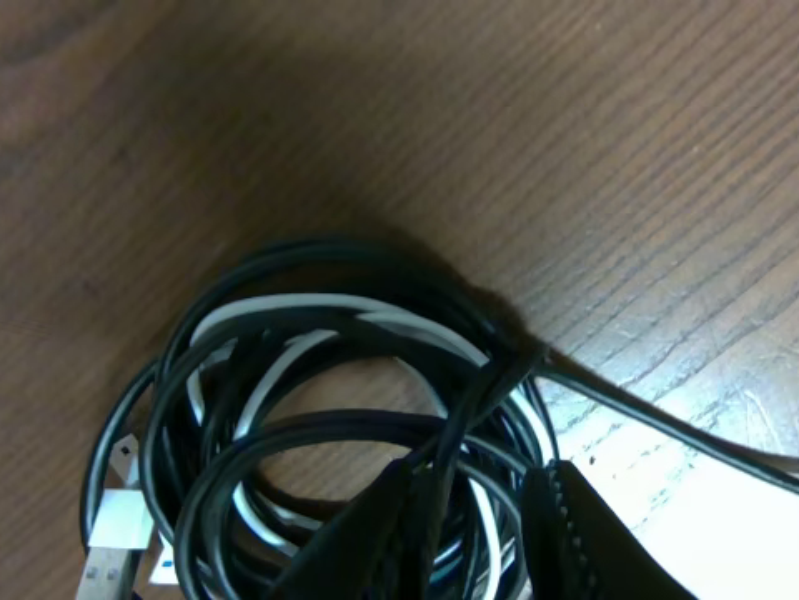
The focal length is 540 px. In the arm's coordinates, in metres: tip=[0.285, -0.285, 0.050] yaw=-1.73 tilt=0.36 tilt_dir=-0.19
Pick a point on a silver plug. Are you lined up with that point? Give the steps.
Silver plug: at (105, 564)
Where the gripper would land: (475, 430)
Offset right in the picture ≈ -0.098 m
Offset up in the picture ≈ -0.041 m
Picture right, in the arm's axes = (cos(yaw), sin(yaw)) = (cos(-1.73), sin(-1.73)) = (-0.159, -0.987)
Picture up, in the arm's axes = (-sin(yaw), cos(yaw)) = (0.987, -0.159)
Move = offset right × picture right + offset up × picture up = -0.098 × (-0.159, -0.987) + (-0.041) × (0.987, -0.159) = (-0.025, 0.103) m
Goal = tip + move = (0.285, -0.285) + (-0.025, 0.103) = (0.260, -0.182) m
Distance to move = √((-0.025)² + 0.103²) = 0.106 m
Lined up (within 0.02 m)? 0.106 ≥ 0.02, so no
